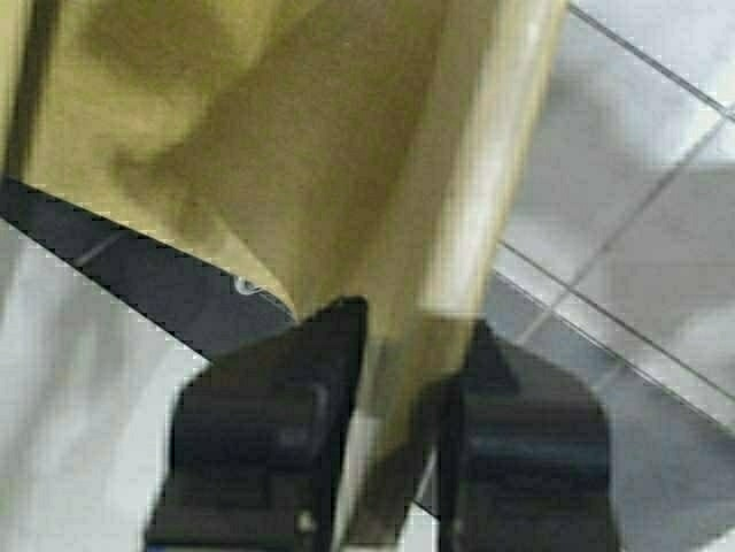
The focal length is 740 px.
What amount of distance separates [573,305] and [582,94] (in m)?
0.252

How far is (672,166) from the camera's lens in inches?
30.91

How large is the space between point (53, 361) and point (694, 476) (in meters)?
0.809

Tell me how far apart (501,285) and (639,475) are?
1.051 feet

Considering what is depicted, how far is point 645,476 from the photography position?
971 mm

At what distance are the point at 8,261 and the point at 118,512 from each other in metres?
0.355

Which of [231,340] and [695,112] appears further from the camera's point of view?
[231,340]

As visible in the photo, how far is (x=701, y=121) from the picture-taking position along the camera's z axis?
754mm

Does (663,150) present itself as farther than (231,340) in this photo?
No

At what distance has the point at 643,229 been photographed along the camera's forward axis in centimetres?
82.3

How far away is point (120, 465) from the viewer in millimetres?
863

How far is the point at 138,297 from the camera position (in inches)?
42.83

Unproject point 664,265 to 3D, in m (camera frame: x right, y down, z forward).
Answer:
(0.293, 0.007, 0.833)

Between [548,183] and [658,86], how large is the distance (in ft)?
0.507

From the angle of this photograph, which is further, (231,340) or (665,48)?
(231,340)

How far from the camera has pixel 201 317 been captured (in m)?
1.071

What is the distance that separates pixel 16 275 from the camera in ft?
3.070

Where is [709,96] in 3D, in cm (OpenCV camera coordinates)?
(30.6, -16.3, 74.1)

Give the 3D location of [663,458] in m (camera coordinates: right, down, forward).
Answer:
(0.333, 0.255, 0.949)

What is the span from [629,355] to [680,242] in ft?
0.530

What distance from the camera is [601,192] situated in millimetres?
819
